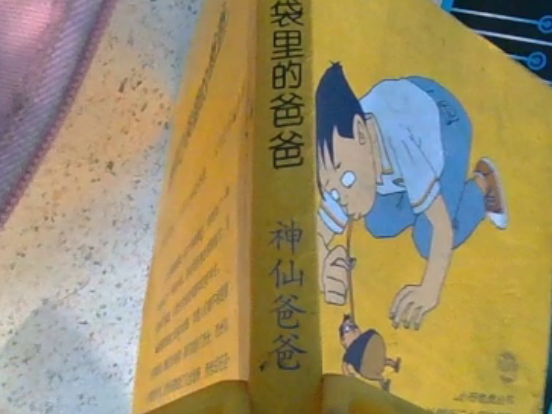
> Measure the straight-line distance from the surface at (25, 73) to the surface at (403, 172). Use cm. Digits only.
10.5
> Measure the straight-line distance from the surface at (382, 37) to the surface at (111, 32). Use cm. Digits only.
10.4
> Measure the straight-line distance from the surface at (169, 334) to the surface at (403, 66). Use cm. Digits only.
10.0
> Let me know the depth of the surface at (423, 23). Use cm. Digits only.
17.9
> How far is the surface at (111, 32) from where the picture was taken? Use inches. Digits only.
8.5
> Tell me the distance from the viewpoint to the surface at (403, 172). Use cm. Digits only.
16.9
